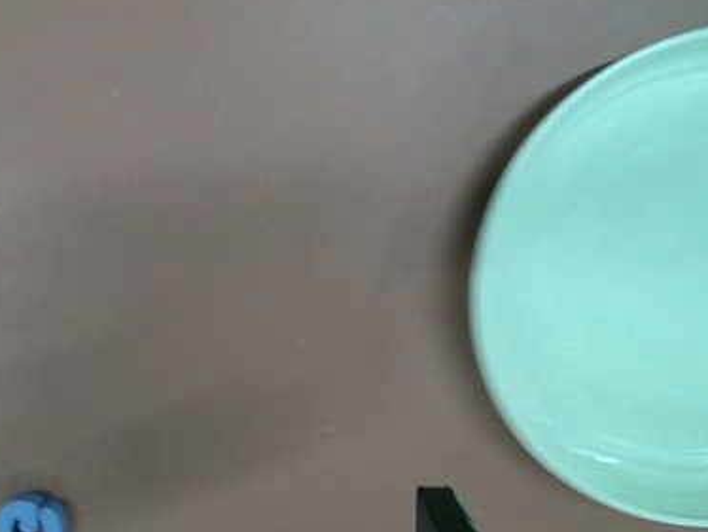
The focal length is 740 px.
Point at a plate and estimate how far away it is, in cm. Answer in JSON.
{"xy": [663, 262], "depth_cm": 30.0}
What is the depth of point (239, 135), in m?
0.308
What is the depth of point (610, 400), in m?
0.307
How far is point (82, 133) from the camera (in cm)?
31.2
